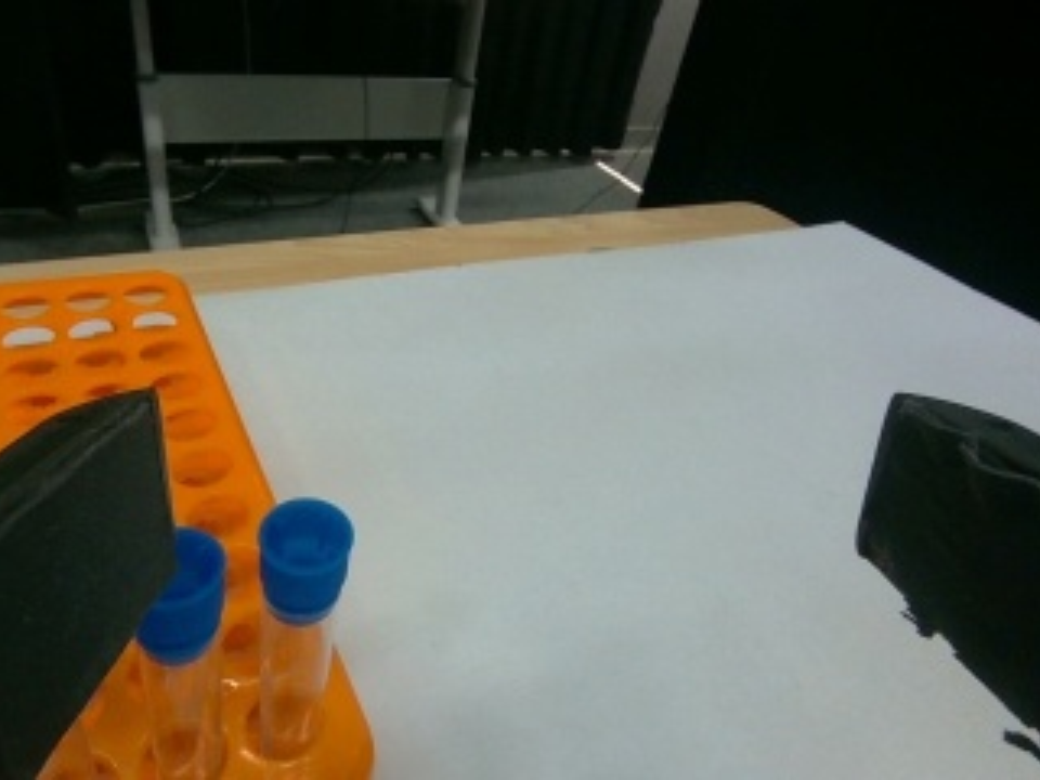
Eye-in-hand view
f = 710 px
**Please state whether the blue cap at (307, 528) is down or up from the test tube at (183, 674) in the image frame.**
Up

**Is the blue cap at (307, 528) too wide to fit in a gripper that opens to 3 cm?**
No

